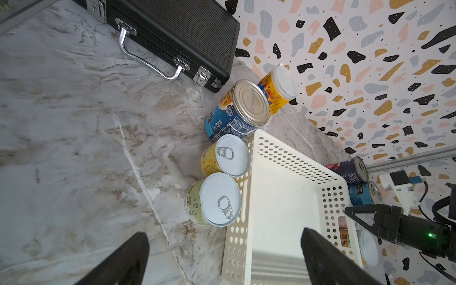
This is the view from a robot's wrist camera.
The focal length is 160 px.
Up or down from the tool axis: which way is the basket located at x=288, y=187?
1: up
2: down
2: down
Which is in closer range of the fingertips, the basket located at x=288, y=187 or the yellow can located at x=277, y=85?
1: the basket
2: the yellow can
2: the yellow can
